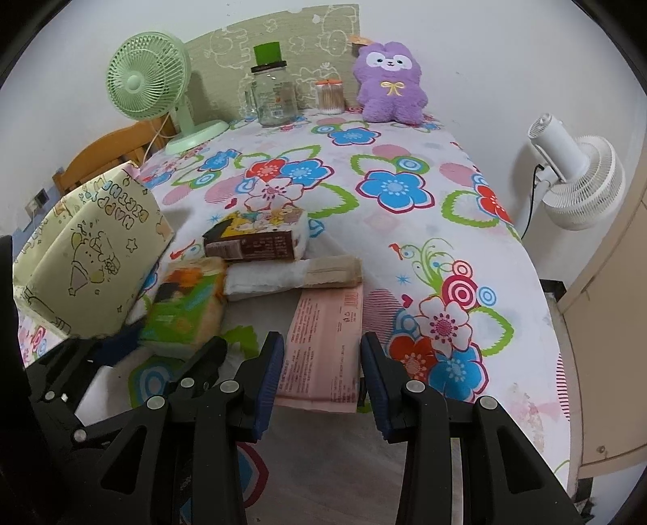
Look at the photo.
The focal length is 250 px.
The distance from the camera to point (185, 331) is 133 mm.
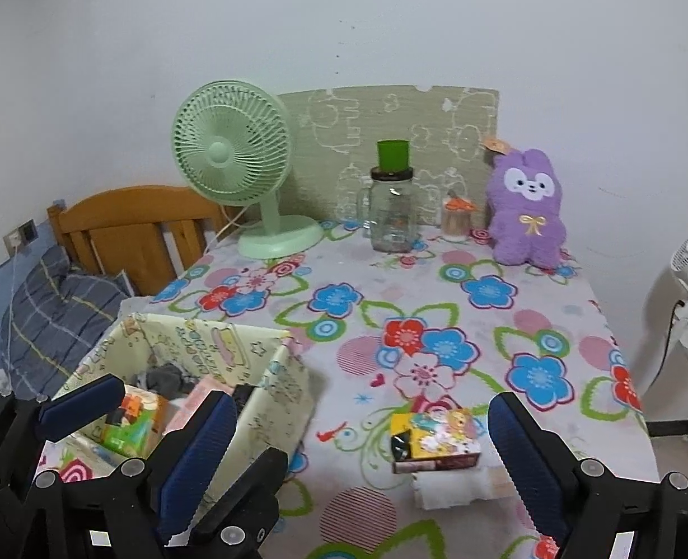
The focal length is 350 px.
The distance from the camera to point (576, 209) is 577 mm.
